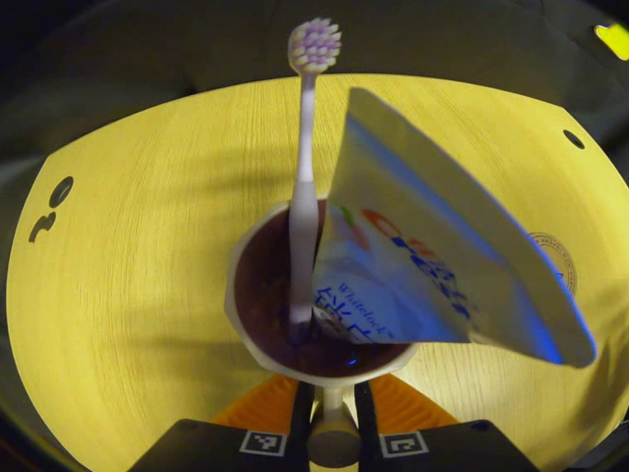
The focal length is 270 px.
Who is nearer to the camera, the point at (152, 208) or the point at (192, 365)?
The point at (192, 365).

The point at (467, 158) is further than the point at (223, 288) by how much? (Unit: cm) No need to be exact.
~5 cm.

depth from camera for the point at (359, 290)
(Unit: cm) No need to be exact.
~6 cm.

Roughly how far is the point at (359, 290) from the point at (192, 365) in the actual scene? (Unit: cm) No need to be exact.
~16 cm.

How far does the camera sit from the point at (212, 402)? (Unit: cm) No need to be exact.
~14 cm.

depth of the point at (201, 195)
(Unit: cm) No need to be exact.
~21 cm.

